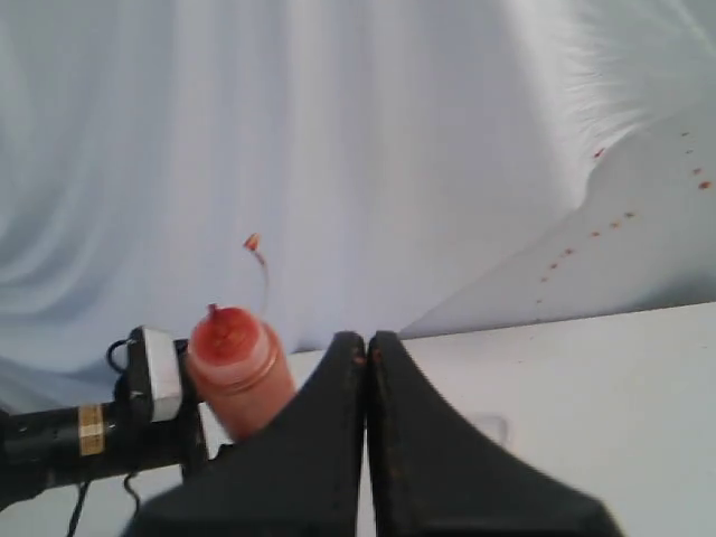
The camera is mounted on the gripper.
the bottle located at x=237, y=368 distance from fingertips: 30 cm
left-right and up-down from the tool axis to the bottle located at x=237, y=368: 9 cm left and 15 cm down
